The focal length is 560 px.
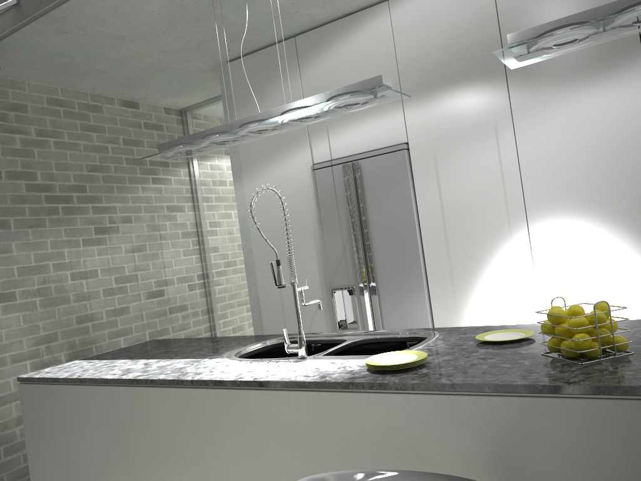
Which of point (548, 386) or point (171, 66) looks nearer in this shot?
point (548, 386)

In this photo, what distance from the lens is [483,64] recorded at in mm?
3372

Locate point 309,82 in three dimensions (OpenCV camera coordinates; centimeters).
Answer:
(-8, -114, 404)

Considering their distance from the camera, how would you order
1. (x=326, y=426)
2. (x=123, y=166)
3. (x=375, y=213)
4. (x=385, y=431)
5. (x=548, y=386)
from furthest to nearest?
1. (x=123, y=166)
2. (x=375, y=213)
3. (x=326, y=426)
4. (x=385, y=431)
5. (x=548, y=386)

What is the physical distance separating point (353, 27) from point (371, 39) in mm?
172

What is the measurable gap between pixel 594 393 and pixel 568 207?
6.50 feet

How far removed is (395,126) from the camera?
12.1ft

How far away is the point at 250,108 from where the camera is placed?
171 inches

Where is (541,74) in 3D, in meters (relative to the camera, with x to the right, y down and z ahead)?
(1.28, -0.95, 3.20)

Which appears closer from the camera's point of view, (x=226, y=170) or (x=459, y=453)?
(x=459, y=453)

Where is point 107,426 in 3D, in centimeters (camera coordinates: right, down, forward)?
(-95, 83, 248)

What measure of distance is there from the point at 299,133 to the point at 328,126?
0.82 feet

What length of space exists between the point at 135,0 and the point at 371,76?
155 centimetres

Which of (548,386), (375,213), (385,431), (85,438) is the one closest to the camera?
(548,386)

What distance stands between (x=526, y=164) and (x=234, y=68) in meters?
2.38

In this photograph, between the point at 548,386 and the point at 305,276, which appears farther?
the point at 305,276

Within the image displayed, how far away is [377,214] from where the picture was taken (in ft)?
12.4

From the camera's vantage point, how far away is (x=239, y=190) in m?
4.44

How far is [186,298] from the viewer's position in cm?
537

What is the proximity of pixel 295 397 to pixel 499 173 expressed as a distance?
6.85 feet

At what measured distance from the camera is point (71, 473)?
2651mm

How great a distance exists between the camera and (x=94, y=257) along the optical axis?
4.58 meters

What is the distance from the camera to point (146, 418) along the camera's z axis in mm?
2338
